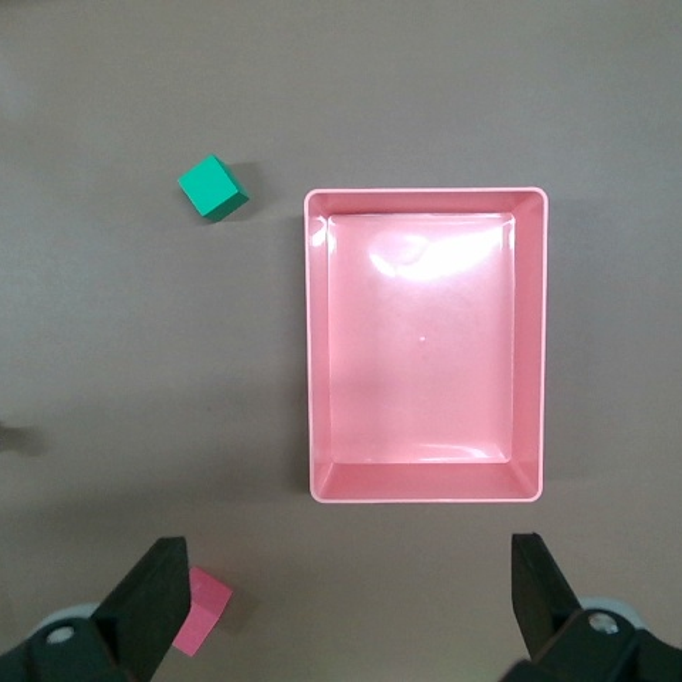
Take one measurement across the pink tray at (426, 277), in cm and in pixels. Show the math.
Actual span ≈ 32.4 cm
Edge pixels: (425, 190), (428, 501)
Span in pixels = √((428 - 425)² + (501 - 190)²) = 311 px
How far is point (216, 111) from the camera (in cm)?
62.9
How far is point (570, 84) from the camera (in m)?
0.618
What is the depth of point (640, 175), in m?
0.626
